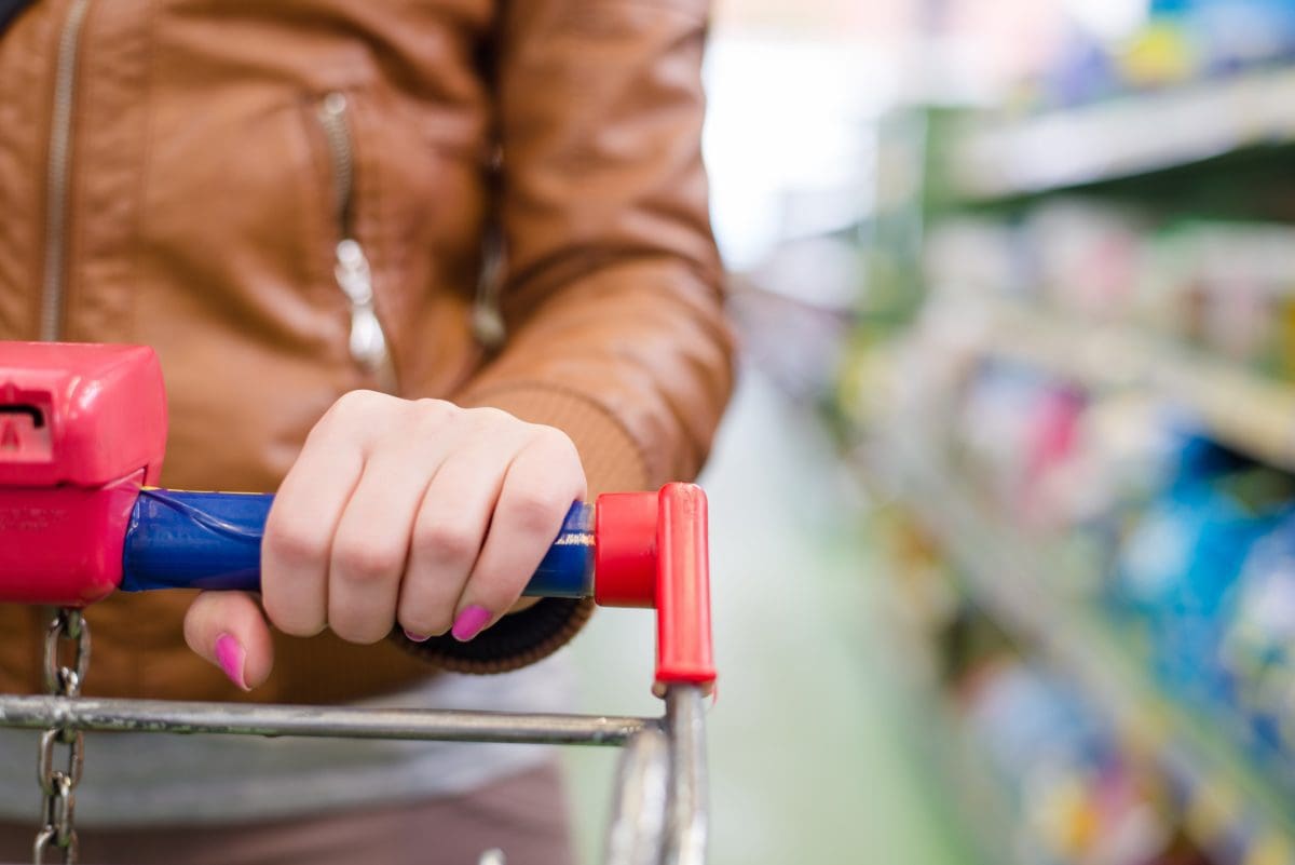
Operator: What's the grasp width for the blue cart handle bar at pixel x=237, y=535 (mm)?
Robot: approximately 31 millimetres
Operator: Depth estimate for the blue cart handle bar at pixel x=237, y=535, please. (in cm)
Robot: approximately 62.3 centimetres
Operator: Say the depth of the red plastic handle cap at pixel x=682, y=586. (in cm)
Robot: approximately 60.1 centimetres
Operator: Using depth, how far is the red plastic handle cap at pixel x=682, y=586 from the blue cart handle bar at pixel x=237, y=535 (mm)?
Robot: approximately 149 millimetres
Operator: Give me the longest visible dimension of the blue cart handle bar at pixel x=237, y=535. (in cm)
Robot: approximately 15.4 centimetres
